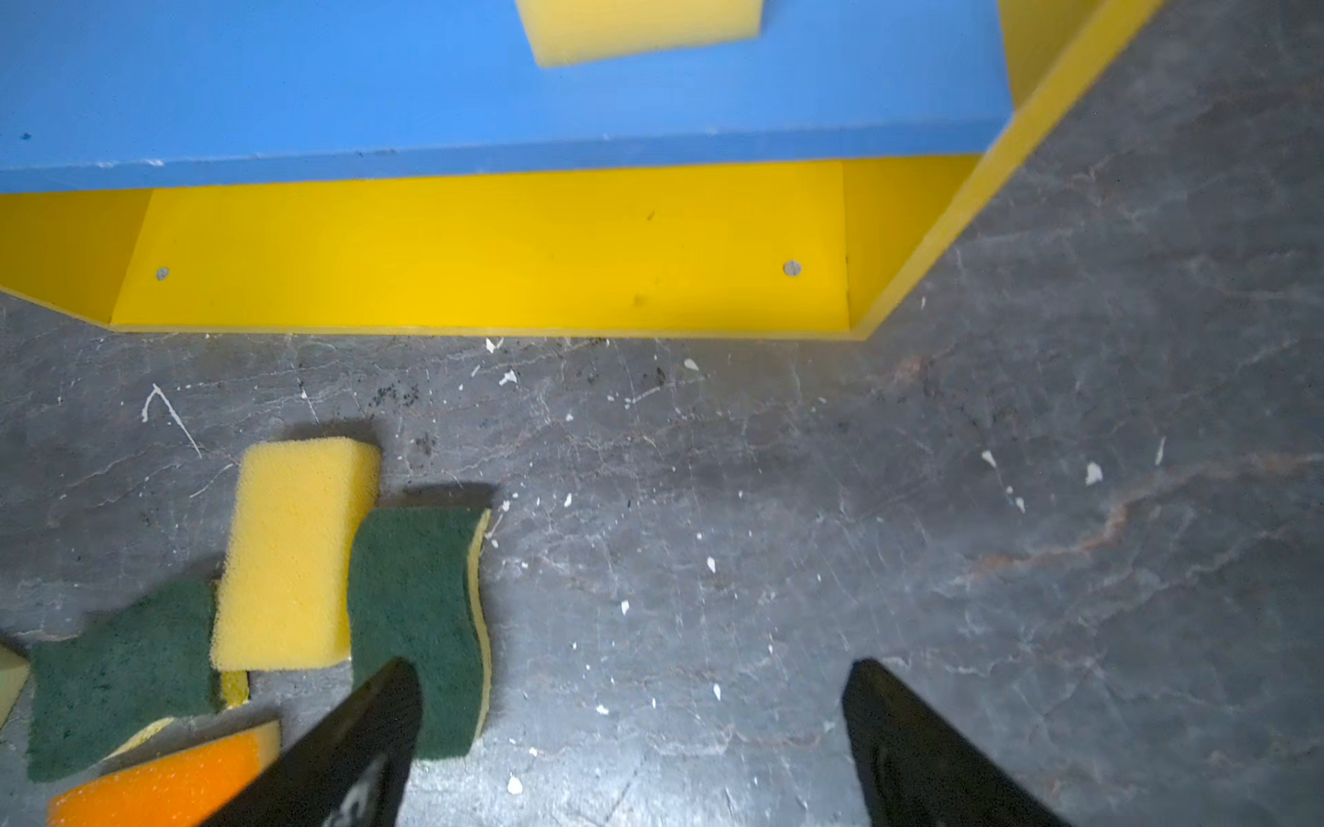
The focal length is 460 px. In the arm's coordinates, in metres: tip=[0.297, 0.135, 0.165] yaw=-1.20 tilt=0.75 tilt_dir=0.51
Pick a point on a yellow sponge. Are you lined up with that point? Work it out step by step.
Yellow sponge: at (305, 497)
Spot straight below the gripper: (667, 602)
Offset right in the image ≈ -0.196 m
Offset up in the image ≈ 0.053 m
Image right, in the arm's axes = (cos(yaw), sin(yaw)) = (cos(-1.20), sin(-1.20)) = (0.362, -0.932)
Image up, in the arm's axes = (-sin(yaw), cos(yaw)) = (0.932, 0.362)
Move = offset right × image right + offset up × image up = -0.196 × (0.362, -0.932) + 0.053 × (0.932, 0.362) = (-0.022, 0.202) m
Goal = tip + move = (0.297, 0.135) + (-0.022, 0.202) = (0.275, 0.337) m
Length of the move = √((-0.022)² + 0.202²) = 0.203 m
Lined up (within 0.02 m)? 0.203 ≥ 0.02, so no
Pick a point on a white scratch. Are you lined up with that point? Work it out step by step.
White scratch: at (154, 383)
Spot straight below the gripper: (667, 602)
Offset right in the image ≈ -0.350 m
Offset up in the image ≈ 0.132 m
Image right, in the arm's axes = (cos(yaw), sin(yaw)) = (cos(-1.20), sin(-1.20)) = (0.362, -0.932)
Image up, in the arm's axes = (-sin(yaw), cos(yaw)) = (0.932, 0.362)
Move = offset right × image right + offset up × image up = -0.350 × (0.362, -0.932) + 0.132 × (0.932, 0.362) = (-0.004, 0.374) m
Goal = tip + move = (0.297, 0.135) + (-0.004, 0.374) = (0.293, 0.509) m
Length of the move = √((-0.004)² + 0.374²) = 0.374 m
Lined up (within 0.02 m)? 0.374 ≥ 0.02, so no
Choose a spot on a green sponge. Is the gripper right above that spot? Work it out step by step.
Green sponge: at (416, 613)
Spot straight below the gripper: (667, 602)
Offset right in the image ≈ -0.125 m
Offset up in the image ≈ -0.003 m
Image right, in the arm's axes = (cos(yaw), sin(yaw)) = (cos(-1.20), sin(-1.20)) = (0.362, -0.932)
Image up, in the arm's axes = (-sin(yaw), cos(yaw)) = (0.932, 0.362)
Move = offset right × image right + offset up × image up = -0.125 × (0.362, -0.932) + (-0.003) × (0.932, 0.362) = (-0.048, 0.115) m
Goal = tip + move = (0.297, 0.135) + (-0.048, 0.115) = (0.249, 0.250) m
Length of the move = √((-0.048)² + 0.115²) = 0.125 m
Lined up (within 0.02 m)? 0.125 ≥ 0.02, so no
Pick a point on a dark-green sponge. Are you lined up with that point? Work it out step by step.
Dark-green sponge: at (117, 679)
Spot straight below the gripper: (667, 602)
Offset right in the image ≈ -0.296 m
Offset up in the image ≈ -0.036 m
Image right, in the arm's axes = (cos(yaw), sin(yaw)) = (cos(-1.20), sin(-1.20)) = (0.362, -0.932)
Image up, in the arm's axes = (-sin(yaw), cos(yaw)) = (0.932, 0.362)
Move = offset right × image right + offset up × image up = -0.296 × (0.362, -0.932) + (-0.036) × (0.932, 0.362) = (-0.141, 0.263) m
Goal = tip + move = (0.297, 0.135) + (-0.141, 0.263) = (0.156, 0.398) m
Length of the move = √((-0.141)² + 0.263²) = 0.298 m
Lined up (within 0.02 m)? 0.298 ≥ 0.02, so no
